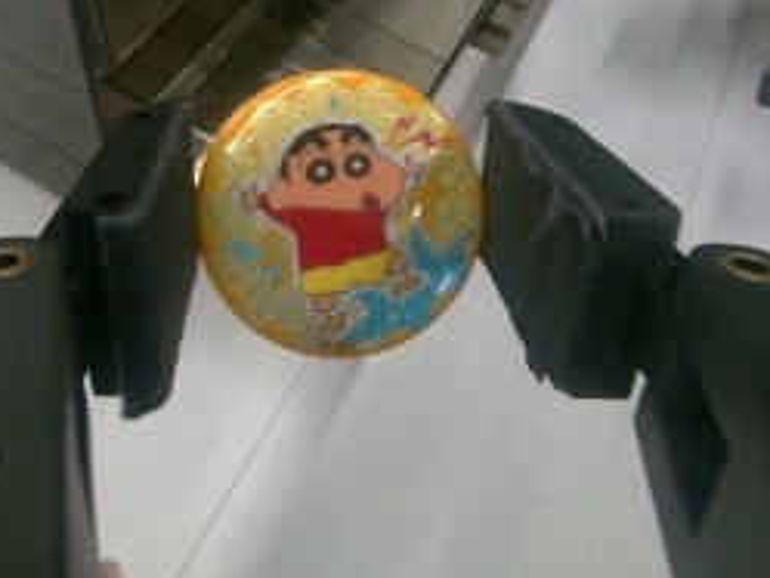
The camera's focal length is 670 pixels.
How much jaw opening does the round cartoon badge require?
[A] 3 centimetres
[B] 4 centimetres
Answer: [B] 4 centimetres
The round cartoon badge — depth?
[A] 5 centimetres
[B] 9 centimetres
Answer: [B] 9 centimetres
